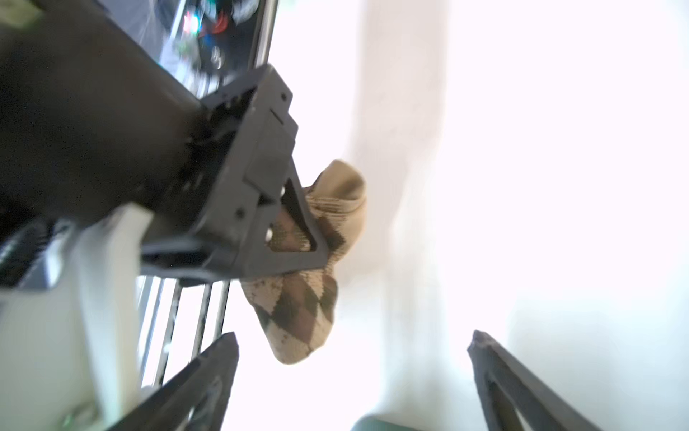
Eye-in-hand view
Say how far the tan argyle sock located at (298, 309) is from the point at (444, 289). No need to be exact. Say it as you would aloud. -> one hundred forty-eight millimetres
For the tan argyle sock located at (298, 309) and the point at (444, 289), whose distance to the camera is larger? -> the point at (444, 289)
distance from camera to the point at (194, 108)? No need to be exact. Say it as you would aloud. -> eighty-three millimetres
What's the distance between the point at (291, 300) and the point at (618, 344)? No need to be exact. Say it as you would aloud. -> two hundred seventy-five millimetres
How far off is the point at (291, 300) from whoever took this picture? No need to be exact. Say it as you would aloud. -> one hundred twenty-six millimetres
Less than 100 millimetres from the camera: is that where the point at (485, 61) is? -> no
